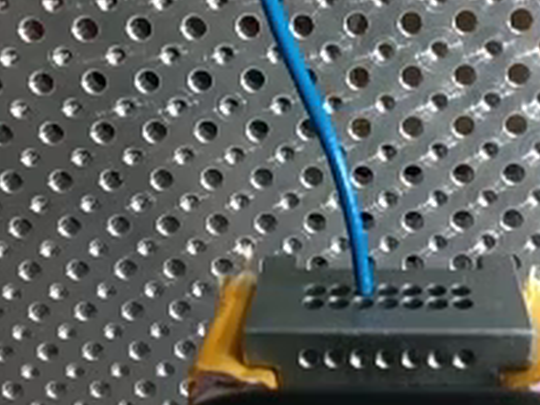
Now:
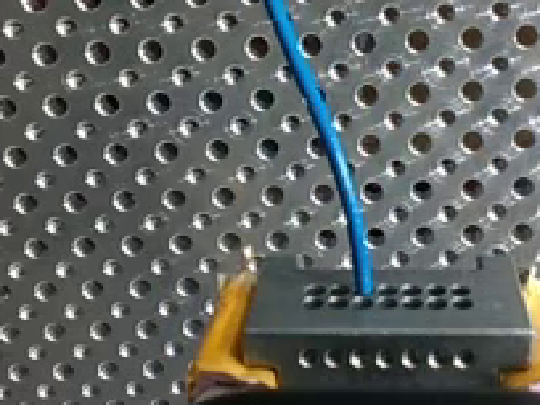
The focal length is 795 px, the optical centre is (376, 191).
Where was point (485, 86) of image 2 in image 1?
[478, 70]
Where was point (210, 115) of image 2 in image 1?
[199, 94]
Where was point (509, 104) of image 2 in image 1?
[502, 89]
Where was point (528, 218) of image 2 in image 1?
[518, 204]
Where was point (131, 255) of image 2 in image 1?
[116, 235]
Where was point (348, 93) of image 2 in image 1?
[339, 76]
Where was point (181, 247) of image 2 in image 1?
[168, 228]
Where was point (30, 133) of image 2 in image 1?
[15, 110]
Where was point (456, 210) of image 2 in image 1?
[446, 195]
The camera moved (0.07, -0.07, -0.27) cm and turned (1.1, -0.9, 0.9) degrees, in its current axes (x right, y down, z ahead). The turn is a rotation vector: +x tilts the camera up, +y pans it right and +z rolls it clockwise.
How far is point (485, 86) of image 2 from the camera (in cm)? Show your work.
Same point in image 1: (478, 70)
Lens distortion: small
Corrected for the turn = (478, 70) rotated by (-1.1, 0.9, -0.9) degrees = (489, 84)
Disparity in x = 489 − 485 = 4 px, too small to triangulate
Estimated depth ≈ 30.3 cm
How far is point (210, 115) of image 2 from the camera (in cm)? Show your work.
Same point in image 1: (199, 94)
Lens distortion: small
Corrected for the turn = (199, 94) rotated by (-1.1, 0.9, -0.9) degrees = (211, 112)
Disparity in y = 112 − 115 = -3 px, too small to triangulate
Estimated depth ≈ 30.9 cm
